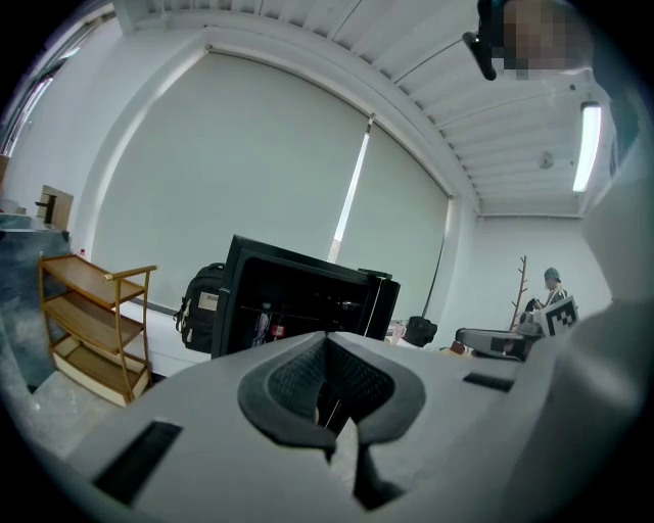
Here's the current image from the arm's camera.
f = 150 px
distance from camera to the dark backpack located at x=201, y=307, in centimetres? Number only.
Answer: 63.7
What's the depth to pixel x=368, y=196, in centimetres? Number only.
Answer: 129.5
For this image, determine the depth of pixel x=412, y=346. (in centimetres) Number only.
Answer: 153.3
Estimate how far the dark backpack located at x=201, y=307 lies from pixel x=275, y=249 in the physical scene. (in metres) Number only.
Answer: 0.682
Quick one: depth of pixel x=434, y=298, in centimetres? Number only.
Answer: 193.9
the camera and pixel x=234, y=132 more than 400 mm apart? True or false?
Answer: True
